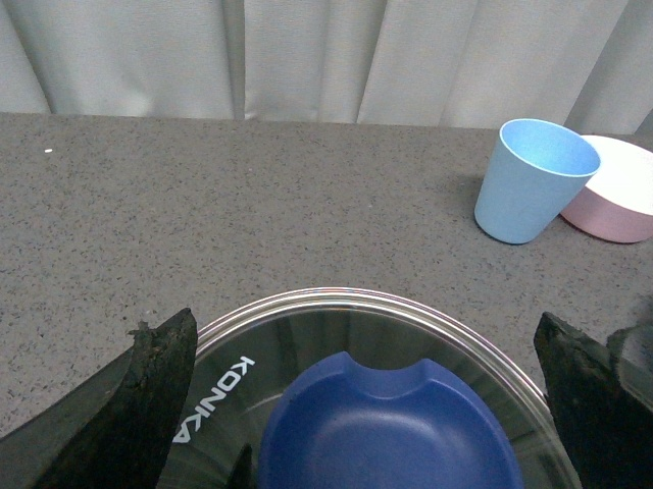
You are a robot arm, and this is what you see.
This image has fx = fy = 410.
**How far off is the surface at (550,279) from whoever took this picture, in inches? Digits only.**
12.8

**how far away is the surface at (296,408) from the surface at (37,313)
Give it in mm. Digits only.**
234

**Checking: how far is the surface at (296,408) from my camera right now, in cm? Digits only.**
9.9

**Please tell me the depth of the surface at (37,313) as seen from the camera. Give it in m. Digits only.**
0.254

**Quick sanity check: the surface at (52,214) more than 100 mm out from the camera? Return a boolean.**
True

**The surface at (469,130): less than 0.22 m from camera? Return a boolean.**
False

